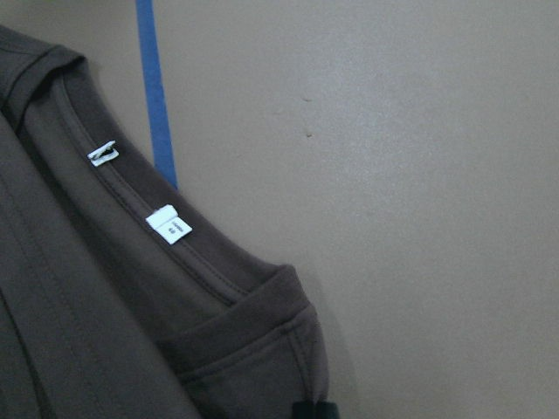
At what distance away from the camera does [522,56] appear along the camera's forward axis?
21.4cm

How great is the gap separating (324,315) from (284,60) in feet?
0.454

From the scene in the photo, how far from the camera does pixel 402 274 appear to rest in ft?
0.578

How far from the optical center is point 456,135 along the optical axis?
7.86 inches

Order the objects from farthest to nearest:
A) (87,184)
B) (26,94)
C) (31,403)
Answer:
(26,94) > (87,184) > (31,403)

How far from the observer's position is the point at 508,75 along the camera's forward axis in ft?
0.690

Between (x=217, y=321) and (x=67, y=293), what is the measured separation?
0.063m

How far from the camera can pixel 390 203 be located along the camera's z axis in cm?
18.9

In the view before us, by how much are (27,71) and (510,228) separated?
26.4cm

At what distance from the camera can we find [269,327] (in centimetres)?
16.5

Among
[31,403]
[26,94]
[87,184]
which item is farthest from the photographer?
[26,94]

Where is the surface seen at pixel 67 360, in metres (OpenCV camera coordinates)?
(-0.083, 0.059, 0.156)

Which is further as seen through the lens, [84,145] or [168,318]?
[84,145]

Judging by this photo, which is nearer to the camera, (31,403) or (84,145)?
(31,403)

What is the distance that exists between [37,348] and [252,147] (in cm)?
12.8

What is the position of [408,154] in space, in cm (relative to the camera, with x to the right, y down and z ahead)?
(6.2, -2.6, 19.7)

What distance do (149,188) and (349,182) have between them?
0.318 feet

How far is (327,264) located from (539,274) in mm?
91

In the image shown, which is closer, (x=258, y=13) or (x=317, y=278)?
(x=317, y=278)

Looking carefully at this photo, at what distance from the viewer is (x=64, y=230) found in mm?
180

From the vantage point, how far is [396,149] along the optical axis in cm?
19.9

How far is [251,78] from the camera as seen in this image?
0.220m

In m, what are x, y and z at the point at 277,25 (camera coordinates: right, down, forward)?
(-0.002, -0.105, 0.232)
